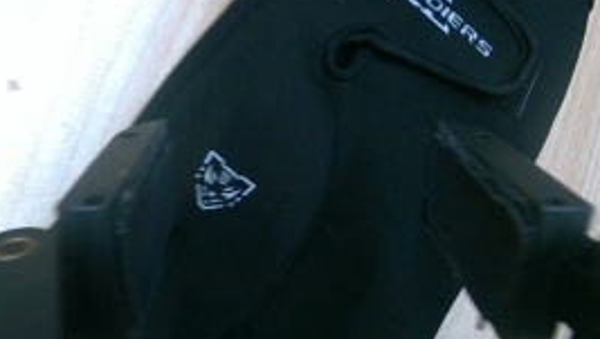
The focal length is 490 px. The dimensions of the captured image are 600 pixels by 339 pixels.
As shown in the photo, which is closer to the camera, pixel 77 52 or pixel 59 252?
pixel 59 252

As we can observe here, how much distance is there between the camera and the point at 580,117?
0.177m

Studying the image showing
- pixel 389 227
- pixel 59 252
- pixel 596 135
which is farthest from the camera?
pixel 596 135

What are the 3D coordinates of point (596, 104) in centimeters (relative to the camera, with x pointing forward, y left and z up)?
(17.9, -10.5, 2.3)

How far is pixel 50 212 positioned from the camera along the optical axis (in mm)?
138

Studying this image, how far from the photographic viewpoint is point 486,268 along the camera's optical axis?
0.085 m

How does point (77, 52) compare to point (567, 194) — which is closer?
point (567, 194)

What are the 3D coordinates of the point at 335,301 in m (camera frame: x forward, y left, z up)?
(0.114, -0.008, -0.031)

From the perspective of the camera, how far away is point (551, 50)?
149 millimetres

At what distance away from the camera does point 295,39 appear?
0.131 metres

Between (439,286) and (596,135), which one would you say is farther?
(596,135)

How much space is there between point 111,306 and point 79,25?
0.364 ft

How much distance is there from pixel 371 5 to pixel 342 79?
0.076 feet

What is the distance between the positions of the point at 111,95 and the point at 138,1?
3.4 cm

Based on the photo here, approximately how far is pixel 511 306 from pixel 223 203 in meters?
0.059

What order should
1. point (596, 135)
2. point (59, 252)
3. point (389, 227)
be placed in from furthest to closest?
point (596, 135) > point (389, 227) > point (59, 252)

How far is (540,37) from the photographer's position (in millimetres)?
148

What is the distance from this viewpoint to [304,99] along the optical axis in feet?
0.424

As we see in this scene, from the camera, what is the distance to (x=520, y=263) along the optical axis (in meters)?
0.076

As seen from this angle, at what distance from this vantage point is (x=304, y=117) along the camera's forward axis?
0.128 metres

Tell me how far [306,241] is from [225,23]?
61 millimetres

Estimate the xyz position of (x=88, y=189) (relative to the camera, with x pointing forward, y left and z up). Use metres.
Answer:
(0.074, 0.033, -0.003)
